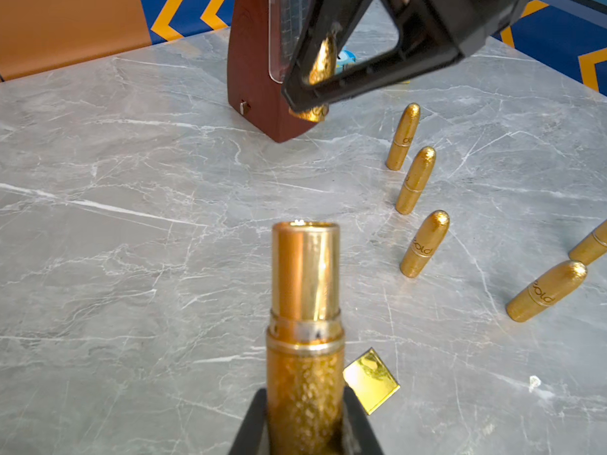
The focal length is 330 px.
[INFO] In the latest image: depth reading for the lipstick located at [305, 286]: 7.4 centimetres
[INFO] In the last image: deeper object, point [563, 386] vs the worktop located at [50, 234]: the worktop located at [50, 234]
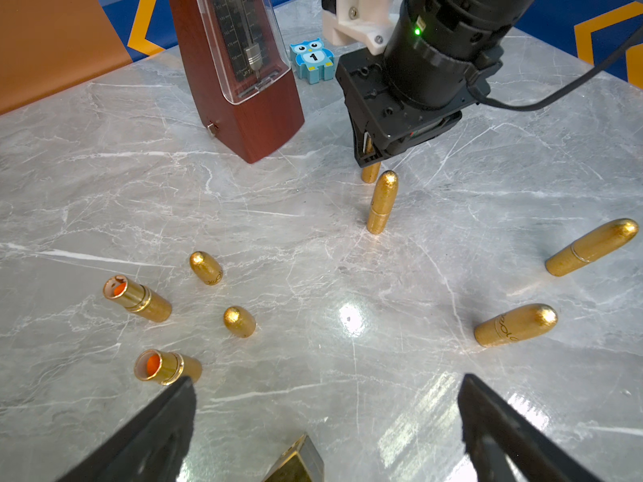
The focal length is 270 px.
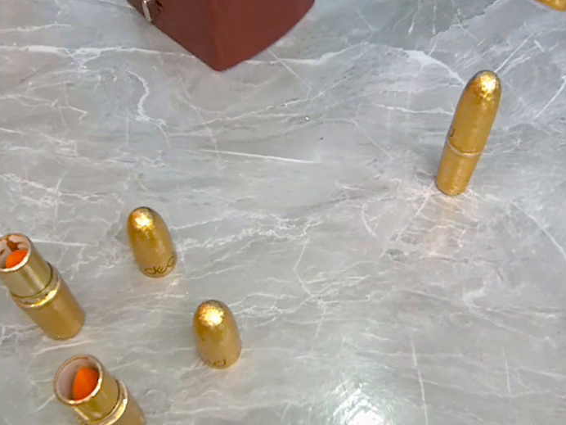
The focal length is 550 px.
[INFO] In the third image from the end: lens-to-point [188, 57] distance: 47.5 centimetres
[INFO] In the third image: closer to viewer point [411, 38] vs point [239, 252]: point [239, 252]
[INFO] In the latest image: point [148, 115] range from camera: 33.4 centimetres
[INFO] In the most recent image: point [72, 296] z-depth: 25.3 centimetres
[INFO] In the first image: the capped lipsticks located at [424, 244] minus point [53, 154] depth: -8.6 centimetres
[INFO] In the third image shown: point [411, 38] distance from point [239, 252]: 18.7 centimetres
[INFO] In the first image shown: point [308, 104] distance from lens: 16.1 centimetres
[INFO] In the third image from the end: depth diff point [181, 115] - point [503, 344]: 13.0 centimetres
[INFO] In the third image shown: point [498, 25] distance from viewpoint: 37.0 centimetres
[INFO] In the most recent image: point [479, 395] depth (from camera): 24.0 centimetres
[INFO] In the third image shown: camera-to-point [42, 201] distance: 30.3 centimetres
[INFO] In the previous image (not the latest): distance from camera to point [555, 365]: 21.4 centimetres
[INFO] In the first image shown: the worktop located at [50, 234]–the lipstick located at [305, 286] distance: 31.1 centimetres
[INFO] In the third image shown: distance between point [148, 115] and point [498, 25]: 23.9 centimetres
